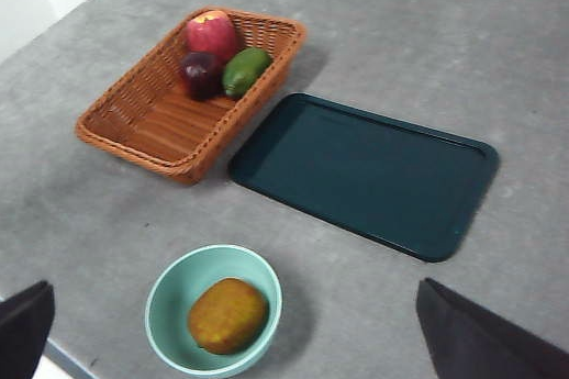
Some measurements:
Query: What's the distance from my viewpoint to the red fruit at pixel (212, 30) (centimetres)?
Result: It's 66.9 centimetres away.
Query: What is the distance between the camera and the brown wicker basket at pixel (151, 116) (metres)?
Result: Close to 0.679 metres.
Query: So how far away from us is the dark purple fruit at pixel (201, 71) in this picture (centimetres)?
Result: The camera is 63.6 centimetres from the dark purple fruit at pixel (201, 71).
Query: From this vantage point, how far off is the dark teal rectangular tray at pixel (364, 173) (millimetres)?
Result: 552 millimetres.
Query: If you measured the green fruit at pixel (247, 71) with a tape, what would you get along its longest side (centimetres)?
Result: It measures roughly 7.2 centimetres.
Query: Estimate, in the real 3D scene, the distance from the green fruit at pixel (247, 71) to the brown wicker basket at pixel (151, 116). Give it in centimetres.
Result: My estimate is 15.1 centimetres.
